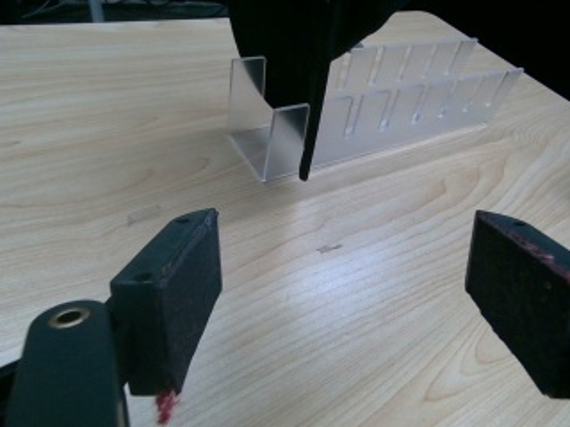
<question>Depth estimate for the bag @ x=305, y=34, please.
[A] 0.351 m [B] 0.174 m [C] 0.247 m</question>
<answer>[C]</answer>
<question>How far away does the point at x=565, y=383 sit from the point where this was shot?
[A] 0.258 m [B] 0.163 m [C] 0.104 m [D] 0.066 m</question>
<answer>[D]</answer>
<question>What's the length of the vector from the bag @ x=305, y=34 to the point at x=104, y=278?
[A] 0.193 m [B] 0.113 m</question>
<answer>[A]</answer>
<question>Along the viewing direction, how far away is the point at x=104, y=278?
[A] 0.075 m [B] 0.227 m [C] 0.394 m [D] 0.130 m</question>
<answer>[B]</answer>
<question>What's the z-distance of the point at x=16, y=324 from the camera?
[A] 0.202 m [B] 0.109 m [C] 0.374 m</question>
<answer>[A]</answer>
<question>Please determine how far apart the point at x=464, y=276 and the point at x=16, y=324 are.
[A] 0.755 m [B] 0.274 m [C] 0.384 m [D] 0.538 m</question>
<answer>[B]</answer>
